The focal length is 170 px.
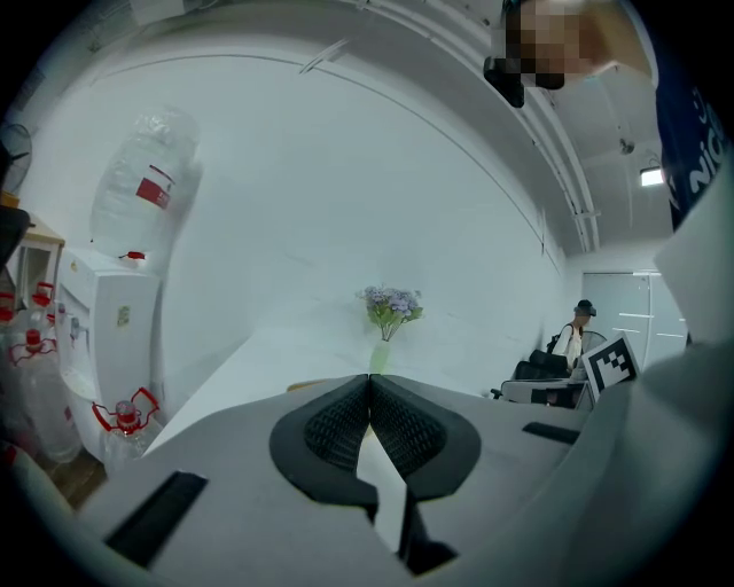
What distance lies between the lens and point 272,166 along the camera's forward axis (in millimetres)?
545

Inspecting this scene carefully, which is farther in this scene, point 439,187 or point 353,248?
point 439,187

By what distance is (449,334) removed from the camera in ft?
2.864

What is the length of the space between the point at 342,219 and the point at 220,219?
1.519 ft

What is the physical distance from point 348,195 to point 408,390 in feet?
2.409

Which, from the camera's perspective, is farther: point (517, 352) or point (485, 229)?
point (517, 352)

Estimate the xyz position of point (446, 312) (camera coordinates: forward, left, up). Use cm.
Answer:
(86.0, -41.6, -10.9)

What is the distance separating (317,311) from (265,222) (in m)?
0.379

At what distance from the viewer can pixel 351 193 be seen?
2.172 feet

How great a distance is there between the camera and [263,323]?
56.4cm

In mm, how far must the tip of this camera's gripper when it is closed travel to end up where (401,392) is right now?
29

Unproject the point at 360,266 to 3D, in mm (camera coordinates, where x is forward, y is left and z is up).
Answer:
(685, 27, 100)

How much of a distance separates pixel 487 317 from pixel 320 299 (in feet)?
3.436

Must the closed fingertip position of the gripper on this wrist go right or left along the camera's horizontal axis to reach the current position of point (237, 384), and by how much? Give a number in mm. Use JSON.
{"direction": "left", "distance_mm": 255}

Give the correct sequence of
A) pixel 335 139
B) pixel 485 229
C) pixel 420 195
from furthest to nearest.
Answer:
pixel 485 229, pixel 420 195, pixel 335 139

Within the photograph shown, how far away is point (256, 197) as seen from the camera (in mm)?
535

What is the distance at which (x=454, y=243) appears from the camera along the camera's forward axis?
34.39 inches

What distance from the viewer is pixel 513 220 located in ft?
3.763

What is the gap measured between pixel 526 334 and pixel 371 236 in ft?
5.652

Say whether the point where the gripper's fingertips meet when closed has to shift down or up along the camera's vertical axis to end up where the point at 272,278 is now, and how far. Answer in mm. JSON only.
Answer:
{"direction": "up", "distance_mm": 102}

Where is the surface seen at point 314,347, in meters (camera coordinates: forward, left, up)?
(0.631, 0.201, -0.216)

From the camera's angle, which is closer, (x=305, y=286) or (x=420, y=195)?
(x=305, y=286)

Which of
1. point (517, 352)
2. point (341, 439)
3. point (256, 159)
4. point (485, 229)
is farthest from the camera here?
point (517, 352)

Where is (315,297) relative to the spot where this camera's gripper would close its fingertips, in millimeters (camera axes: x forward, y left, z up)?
(518, 199, 31)

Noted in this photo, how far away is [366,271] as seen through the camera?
0.695m

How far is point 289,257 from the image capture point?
1.936ft

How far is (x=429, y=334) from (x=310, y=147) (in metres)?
1.019
